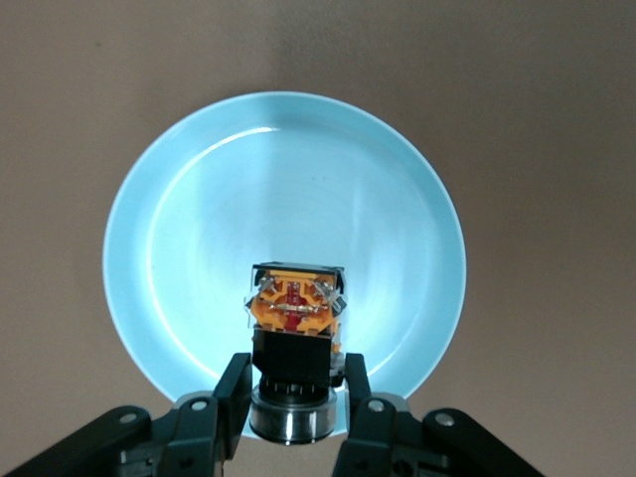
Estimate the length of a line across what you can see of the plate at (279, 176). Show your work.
Real size ≈ 18.2 cm
Edges: (104, 248), (463, 242)
Apparent size = √((463 - 104)² + (248 - 242)²) = 359 px
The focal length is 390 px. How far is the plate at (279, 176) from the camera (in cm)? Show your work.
Depth = focal length · real size / apparent size = 390 · 18.2 / 359 = 19.8 cm
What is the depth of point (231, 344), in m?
0.22
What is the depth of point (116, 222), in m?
0.19
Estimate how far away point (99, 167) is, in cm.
20.6
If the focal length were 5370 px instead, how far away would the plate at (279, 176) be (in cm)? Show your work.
Depth = focal length · real size / apparent size = 5370 · 18.2 / 359 = 272.2 cm
